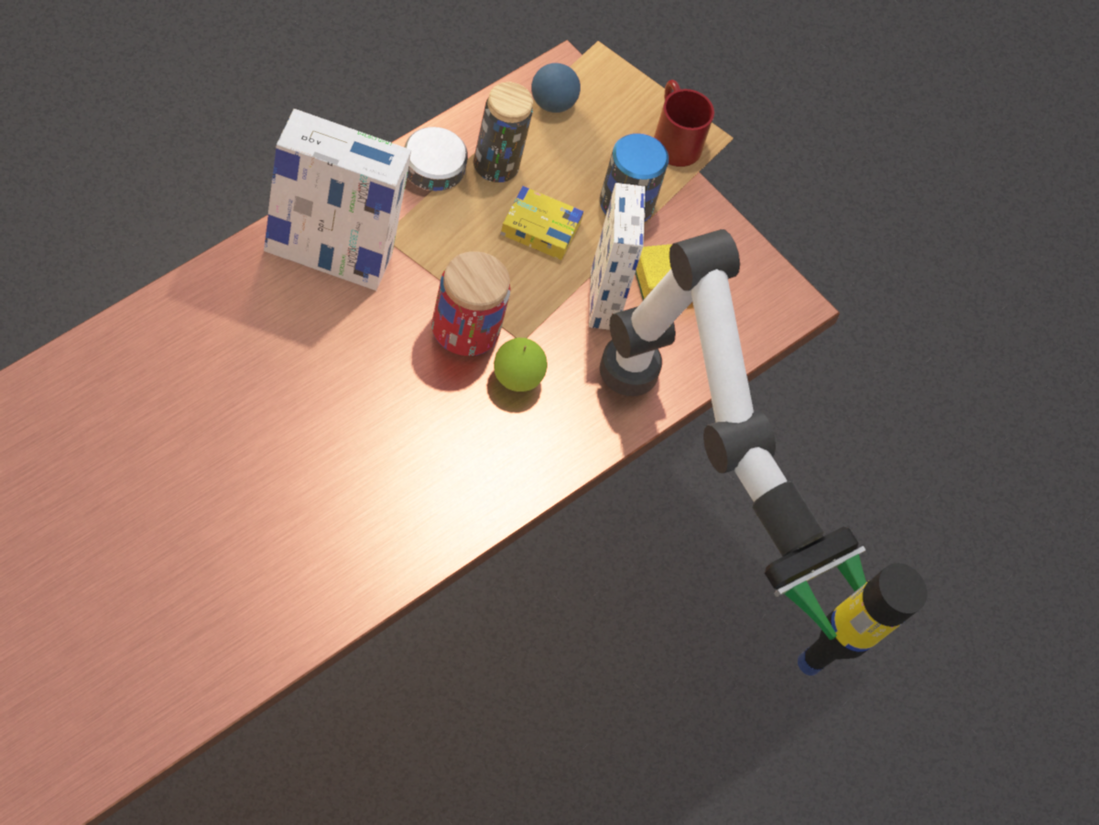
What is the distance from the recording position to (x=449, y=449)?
3.62 metres

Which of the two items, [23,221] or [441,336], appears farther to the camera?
[23,221]

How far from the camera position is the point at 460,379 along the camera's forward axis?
144.95 inches

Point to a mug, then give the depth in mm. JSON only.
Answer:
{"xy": [683, 124], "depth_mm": 3941}

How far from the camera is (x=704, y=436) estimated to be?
3.38 meters

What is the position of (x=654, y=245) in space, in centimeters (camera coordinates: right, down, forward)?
(13.8, -22.0, 384.1)

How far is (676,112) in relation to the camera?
391.9cm

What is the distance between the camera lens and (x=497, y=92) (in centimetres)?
375.1

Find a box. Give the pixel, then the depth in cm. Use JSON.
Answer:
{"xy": [335, 199], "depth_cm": 360.6}

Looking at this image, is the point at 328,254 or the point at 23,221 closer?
the point at 328,254

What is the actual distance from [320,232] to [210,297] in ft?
0.54

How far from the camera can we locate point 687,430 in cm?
446.5

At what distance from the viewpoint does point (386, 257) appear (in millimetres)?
3707

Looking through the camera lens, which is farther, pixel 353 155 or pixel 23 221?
pixel 23 221

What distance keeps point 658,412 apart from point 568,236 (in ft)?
0.88

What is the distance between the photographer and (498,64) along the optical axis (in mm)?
4793

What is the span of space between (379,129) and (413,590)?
1354 millimetres

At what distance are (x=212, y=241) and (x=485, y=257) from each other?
0.98m

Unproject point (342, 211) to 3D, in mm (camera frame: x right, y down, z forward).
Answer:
(-257, -249, 3621)
